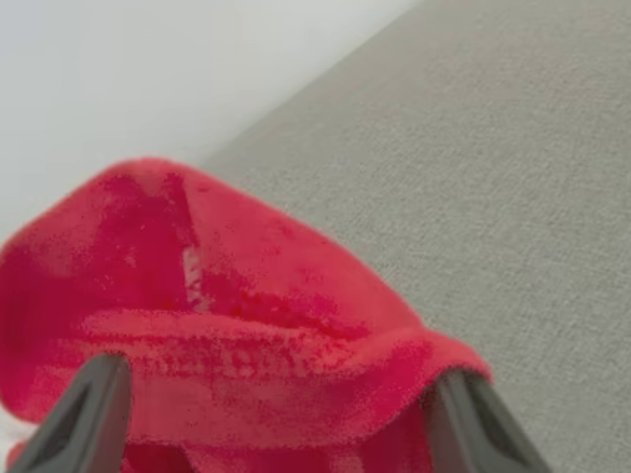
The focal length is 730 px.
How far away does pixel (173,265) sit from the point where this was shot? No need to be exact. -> 13 cm.
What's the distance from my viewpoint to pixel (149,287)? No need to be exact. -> 13 cm.
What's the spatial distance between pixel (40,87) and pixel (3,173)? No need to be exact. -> 6 cm.
